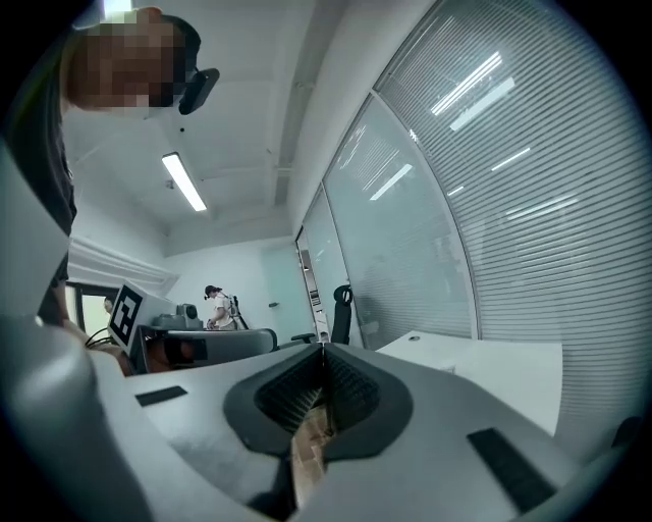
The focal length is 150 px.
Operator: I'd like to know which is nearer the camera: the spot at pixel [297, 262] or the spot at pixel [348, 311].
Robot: The spot at pixel [348, 311].
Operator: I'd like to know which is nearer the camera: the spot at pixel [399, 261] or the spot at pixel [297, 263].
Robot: The spot at pixel [399, 261].
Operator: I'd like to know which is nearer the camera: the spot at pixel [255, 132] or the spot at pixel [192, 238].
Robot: The spot at pixel [255, 132].
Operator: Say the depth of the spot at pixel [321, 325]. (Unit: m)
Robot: 1.7 m.
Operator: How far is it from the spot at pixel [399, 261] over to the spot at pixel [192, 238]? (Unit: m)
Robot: 3.6 m.
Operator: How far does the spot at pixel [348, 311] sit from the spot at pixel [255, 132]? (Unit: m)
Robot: 2.5 m.
